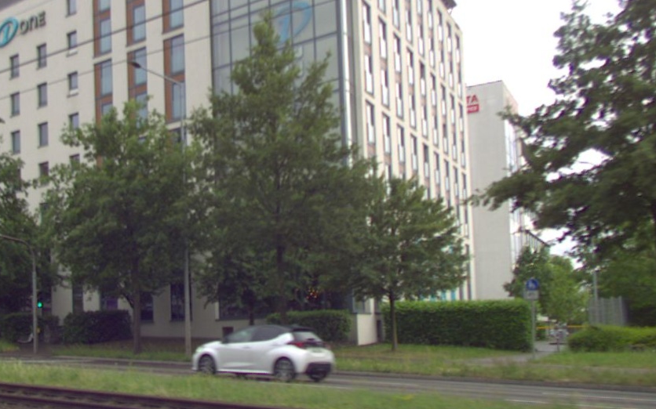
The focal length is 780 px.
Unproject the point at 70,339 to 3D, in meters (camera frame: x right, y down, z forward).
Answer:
(-14.17, 7.20, 41.39)

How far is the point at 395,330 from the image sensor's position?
3471cm

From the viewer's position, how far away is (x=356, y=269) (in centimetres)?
3275

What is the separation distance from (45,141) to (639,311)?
3749cm

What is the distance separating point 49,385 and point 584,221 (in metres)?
13.7

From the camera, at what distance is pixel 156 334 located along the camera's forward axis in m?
44.6

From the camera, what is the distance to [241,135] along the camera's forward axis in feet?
93.7

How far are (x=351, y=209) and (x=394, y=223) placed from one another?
4249 mm

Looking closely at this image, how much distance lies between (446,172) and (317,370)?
42531 millimetres

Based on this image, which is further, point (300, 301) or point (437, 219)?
point (300, 301)

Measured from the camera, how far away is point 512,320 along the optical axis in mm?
39063

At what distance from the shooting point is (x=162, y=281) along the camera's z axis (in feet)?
134

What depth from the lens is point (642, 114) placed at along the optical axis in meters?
21.1

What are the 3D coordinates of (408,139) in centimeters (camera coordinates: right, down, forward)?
(463, -382, 5096)

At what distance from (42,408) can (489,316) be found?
30.1m

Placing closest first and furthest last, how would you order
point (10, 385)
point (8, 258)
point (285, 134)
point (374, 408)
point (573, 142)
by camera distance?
point (374, 408) → point (10, 385) → point (573, 142) → point (285, 134) → point (8, 258)

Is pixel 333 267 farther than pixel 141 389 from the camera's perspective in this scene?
Yes

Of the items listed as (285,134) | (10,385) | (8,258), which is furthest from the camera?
(8,258)

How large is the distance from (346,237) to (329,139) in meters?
4.14

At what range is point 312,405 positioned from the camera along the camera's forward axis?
1266 cm

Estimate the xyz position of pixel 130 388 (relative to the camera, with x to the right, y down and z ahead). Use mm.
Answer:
(-3836, 3500, 14836)

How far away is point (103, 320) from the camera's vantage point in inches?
1684

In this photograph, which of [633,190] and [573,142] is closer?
[633,190]
